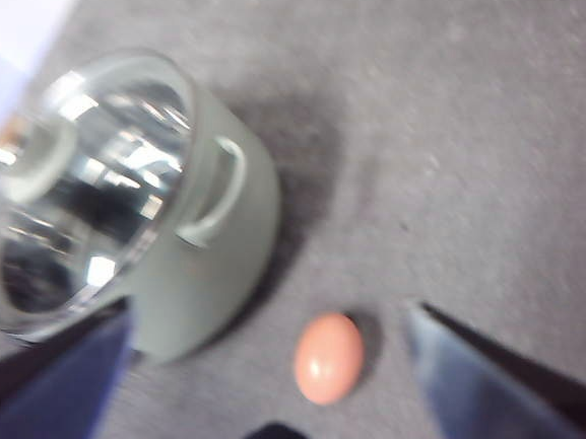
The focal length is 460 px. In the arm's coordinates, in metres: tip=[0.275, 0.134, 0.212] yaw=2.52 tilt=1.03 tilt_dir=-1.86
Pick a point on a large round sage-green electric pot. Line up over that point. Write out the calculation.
Large round sage-green electric pot: at (129, 187)
Where the gripper would land: (419, 419)
Error right in the picture ≈ -0.229 m
Error up in the picture ≈ 0.216 m
Picture right, in the arm's axes = (cos(yaw), sin(yaw)) = (cos(2.52), sin(2.52)) = (-0.813, 0.582)
Picture up, in the arm's axes = (-sin(yaw), cos(yaw)) = (-0.582, -0.813)
Move = error right × picture right + error up × picture up = -0.229 × (-0.813, 0.582) + 0.216 × (-0.582, -0.813) = (0.060, -0.309) m
Target = tip + move = (0.275, 0.134) + (0.060, -0.309) = (0.335, -0.175) m
Distance to move = √(0.060² + (-0.309)²) = 0.315 m
Already lined up (within 0.02 m)? 0.315 ≥ 0.02, so no
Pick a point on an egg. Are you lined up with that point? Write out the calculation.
Egg: at (329, 354)
Where the gripper would land: (419, 419)
Error right in the picture ≈ -0.042 m
Error up in the picture ≈ 0.036 m
Picture right, in the arm's axes = (cos(yaw), sin(yaw)) = (cos(2.52), sin(2.52)) = (-0.813, 0.582)
Picture up, in the arm's axes = (-sin(yaw), cos(yaw)) = (-0.582, -0.813)
Move = error right × picture right + error up × picture up = -0.042 × (-0.813, 0.582) + 0.036 × (-0.582, -0.813) = (0.013, -0.054) m
Target = tip + move = (0.275, 0.134) + (0.013, -0.054) = (0.288, 0.080) m
Distance to move = √(0.013² + (-0.054)²) = 0.056 m
Lined up (within 0.02 m)? 0.056 ≥ 0.02, so no
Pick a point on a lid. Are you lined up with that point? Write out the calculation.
Lid: at (115, 133)
Where the gripper would land: (419, 419)
Error right in the picture ≈ -0.213 m
Error up in the picture ≈ 0.245 m
Picture right, in the arm's axes = (cos(yaw), sin(yaw)) = (cos(2.52), sin(2.52)) = (-0.813, 0.582)
Picture up, in the arm's axes = (-sin(yaw), cos(yaw)) = (-0.582, -0.813)
Move = error right × picture right + error up × picture up = -0.213 × (-0.813, 0.582) + 0.245 × (-0.582, -0.813) = (0.031, -0.323) m
Target = tip + move = (0.275, 0.134) + (0.031, -0.323) = (0.306, -0.189) m
Distance to move = √(0.031² + (-0.323)²) = 0.324 m
Lined up (within 0.02 m)? 0.324 ≥ 0.02, so no
